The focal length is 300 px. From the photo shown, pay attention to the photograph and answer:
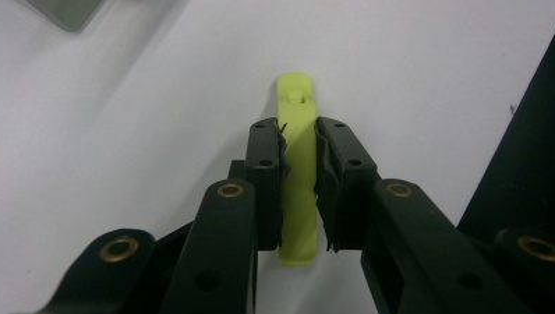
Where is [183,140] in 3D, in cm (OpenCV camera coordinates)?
(-3.4, -0.6, 11.0)

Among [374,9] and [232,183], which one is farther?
[374,9]

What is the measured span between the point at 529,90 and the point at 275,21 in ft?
0.36

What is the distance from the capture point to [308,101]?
0.319ft

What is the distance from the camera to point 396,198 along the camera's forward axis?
65 millimetres

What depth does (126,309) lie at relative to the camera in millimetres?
44

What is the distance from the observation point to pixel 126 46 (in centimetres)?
11.2

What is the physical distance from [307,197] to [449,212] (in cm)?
6.4

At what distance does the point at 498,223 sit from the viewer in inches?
4.67

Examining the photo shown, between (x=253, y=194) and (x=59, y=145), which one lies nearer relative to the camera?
(x=253, y=194)

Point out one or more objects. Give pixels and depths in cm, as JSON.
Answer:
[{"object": "yellow clip", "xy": [297, 162], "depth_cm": 9.1}]

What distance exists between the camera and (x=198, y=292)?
0.04 metres

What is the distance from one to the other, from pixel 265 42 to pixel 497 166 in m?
0.10

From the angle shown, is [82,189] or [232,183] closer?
[232,183]

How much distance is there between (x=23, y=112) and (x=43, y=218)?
3.8cm

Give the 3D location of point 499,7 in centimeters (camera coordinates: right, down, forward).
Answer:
(9.5, -6.3, 12.8)

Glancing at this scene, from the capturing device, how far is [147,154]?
0.11m

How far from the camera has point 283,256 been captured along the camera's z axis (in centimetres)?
9.4
